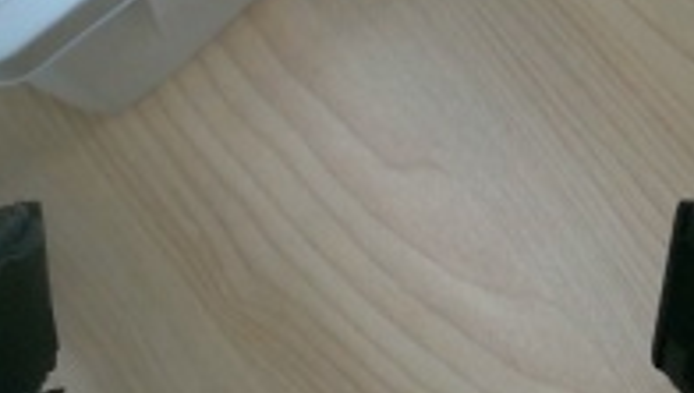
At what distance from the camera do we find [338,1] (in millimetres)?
241

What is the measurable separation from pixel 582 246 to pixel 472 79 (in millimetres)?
63

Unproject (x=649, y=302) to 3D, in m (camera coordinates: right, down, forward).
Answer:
(0.095, 0.034, 0.250)

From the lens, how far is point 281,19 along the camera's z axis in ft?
0.784

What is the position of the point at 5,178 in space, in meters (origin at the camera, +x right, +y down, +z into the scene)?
(-0.104, -0.005, 0.228)

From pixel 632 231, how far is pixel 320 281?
10.0 centimetres

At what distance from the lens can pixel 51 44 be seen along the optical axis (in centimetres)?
10.9

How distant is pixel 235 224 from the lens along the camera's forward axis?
0.235 meters

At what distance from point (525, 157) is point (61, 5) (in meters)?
0.171

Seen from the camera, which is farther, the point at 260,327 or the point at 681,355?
the point at 260,327

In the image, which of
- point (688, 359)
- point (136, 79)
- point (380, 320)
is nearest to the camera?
point (688, 359)

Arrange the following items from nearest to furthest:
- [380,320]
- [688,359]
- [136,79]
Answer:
[688,359] < [136,79] < [380,320]

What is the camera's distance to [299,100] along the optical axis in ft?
0.783

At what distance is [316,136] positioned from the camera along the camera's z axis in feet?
0.784

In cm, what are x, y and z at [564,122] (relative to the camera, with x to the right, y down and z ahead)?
(6.8, -2.3, 24.9)

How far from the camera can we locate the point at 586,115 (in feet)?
0.818

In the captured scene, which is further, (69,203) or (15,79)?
(69,203)

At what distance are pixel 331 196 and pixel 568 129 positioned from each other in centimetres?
7.8

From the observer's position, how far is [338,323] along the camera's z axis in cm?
23.8

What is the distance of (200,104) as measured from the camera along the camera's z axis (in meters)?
0.235

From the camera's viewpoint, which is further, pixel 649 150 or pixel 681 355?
pixel 649 150

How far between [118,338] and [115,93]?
0.243 ft
